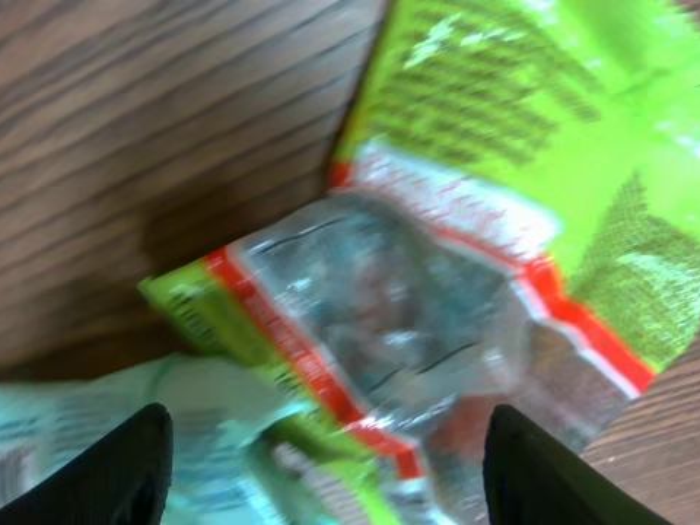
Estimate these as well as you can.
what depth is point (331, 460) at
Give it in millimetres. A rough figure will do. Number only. 145
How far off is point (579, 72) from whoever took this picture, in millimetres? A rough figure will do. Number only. 114
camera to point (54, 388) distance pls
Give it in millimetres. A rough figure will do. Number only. 127
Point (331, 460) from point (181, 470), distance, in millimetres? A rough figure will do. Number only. 47
